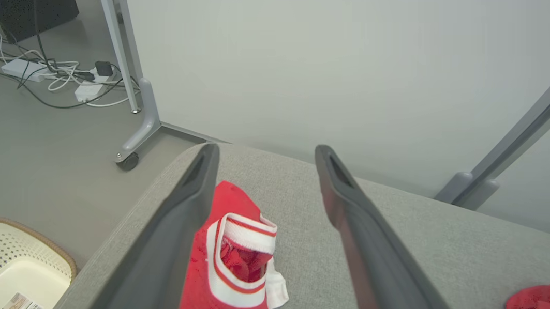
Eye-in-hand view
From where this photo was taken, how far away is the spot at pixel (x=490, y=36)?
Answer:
43.3 cm.
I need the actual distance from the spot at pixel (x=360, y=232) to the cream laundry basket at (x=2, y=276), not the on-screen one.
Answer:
86.9 cm.
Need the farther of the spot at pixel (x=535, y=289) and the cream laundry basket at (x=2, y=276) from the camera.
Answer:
The cream laundry basket at (x=2, y=276).
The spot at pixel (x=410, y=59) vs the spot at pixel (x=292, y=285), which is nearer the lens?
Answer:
The spot at pixel (x=292, y=285).
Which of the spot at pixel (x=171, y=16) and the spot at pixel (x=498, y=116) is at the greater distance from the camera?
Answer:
The spot at pixel (x=171, y=16).
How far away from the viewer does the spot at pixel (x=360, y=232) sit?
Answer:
6.9 cm.
